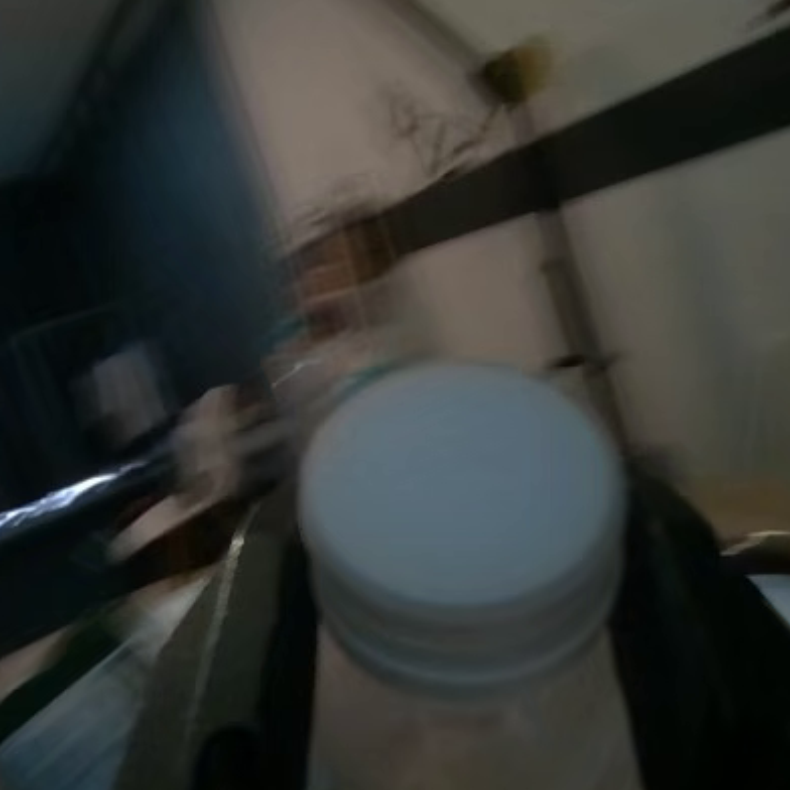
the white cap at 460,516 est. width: 0.033 metres.
